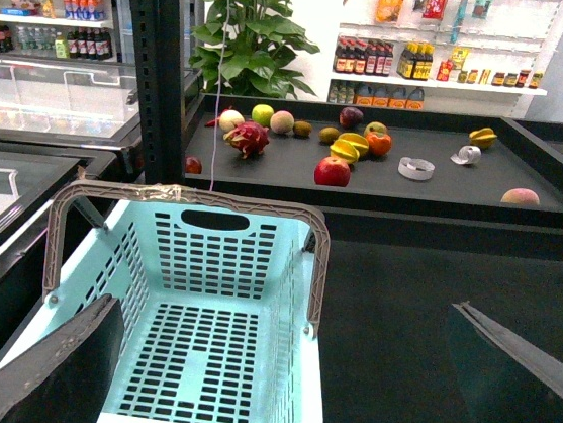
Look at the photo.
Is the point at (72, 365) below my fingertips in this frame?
yes
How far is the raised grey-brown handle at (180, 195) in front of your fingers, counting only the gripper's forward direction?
around 29 cm
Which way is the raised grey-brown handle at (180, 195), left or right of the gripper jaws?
left
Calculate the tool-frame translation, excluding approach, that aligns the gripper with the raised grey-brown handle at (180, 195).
7 cm left, then 10 cm down
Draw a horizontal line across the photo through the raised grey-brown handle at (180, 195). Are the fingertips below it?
yes
